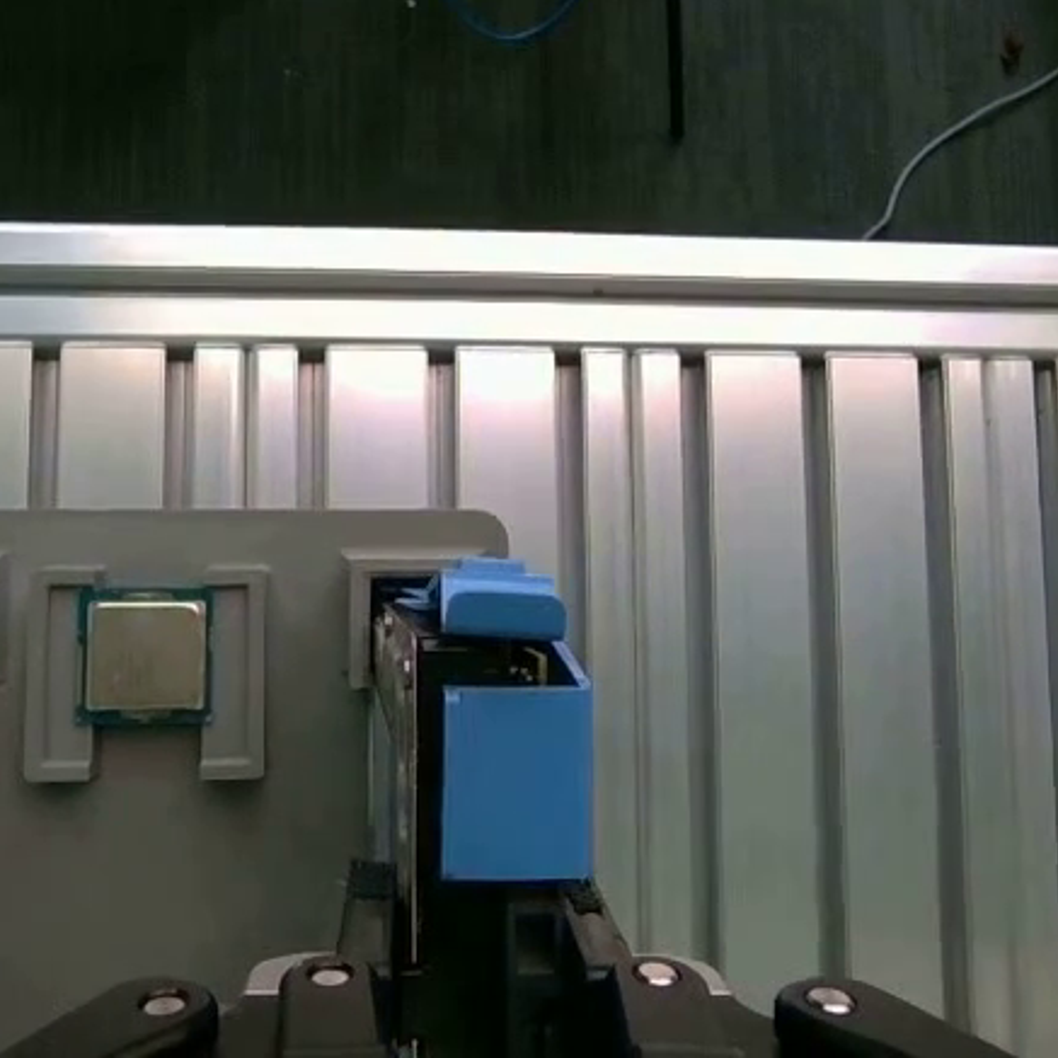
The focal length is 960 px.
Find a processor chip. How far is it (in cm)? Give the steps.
Pixel: (146, 635)
Edge pixels: (144, 591), (144, 722)
Size in pixels = 722 - 591 = 131 px
Real size: about 3.6 cm
Depth = focal length * real size / size in pixels = 960 * 3.6 / 131 = 26.4 cm
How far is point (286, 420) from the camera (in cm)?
29.0
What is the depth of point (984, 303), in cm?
31.8
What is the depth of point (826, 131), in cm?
120.0
